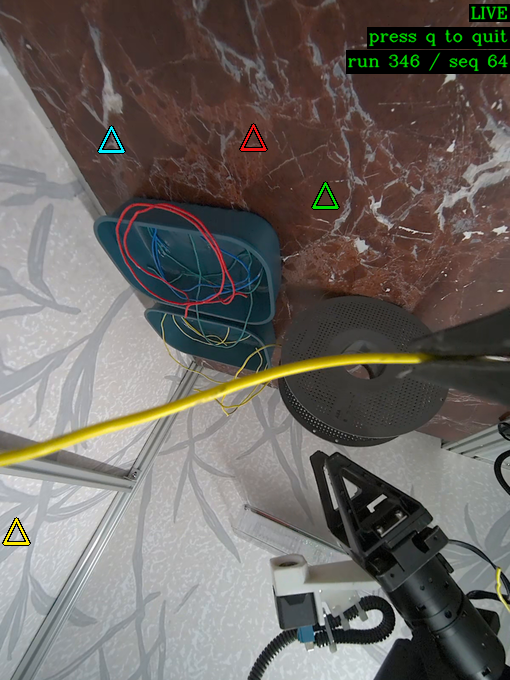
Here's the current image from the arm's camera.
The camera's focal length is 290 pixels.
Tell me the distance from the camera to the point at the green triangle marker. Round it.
0.32 metres.
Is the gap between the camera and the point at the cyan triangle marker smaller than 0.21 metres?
No.
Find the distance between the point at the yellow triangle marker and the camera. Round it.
0.51 metres.
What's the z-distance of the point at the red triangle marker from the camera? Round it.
0.30 metres.
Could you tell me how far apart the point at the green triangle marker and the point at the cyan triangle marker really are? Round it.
0.25 metres.
